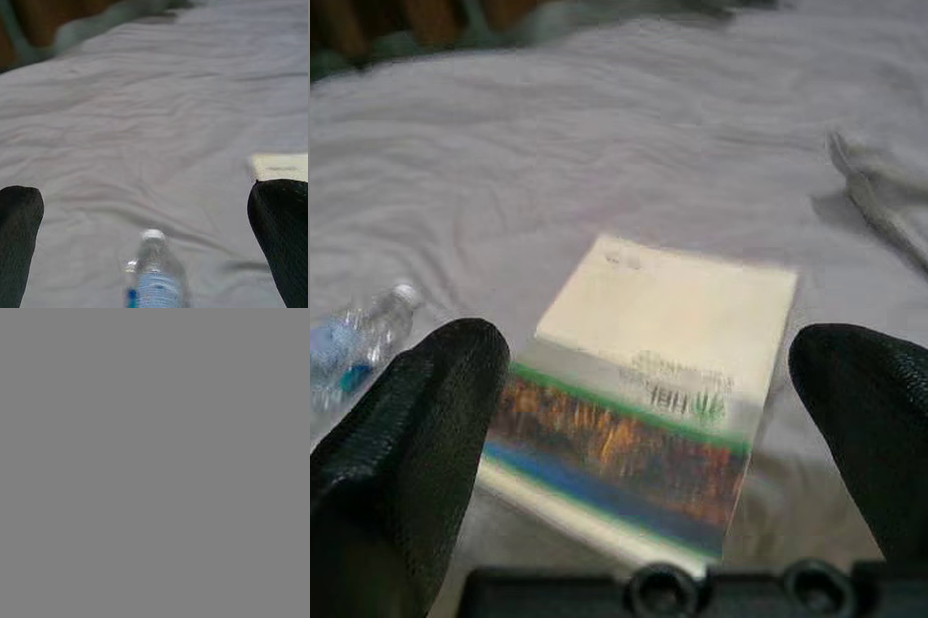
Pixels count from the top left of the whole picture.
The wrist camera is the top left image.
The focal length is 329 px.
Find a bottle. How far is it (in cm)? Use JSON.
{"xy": [156, 307], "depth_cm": 32.0}
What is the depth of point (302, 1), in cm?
98.3
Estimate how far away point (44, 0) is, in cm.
86.3
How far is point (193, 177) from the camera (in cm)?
50.7
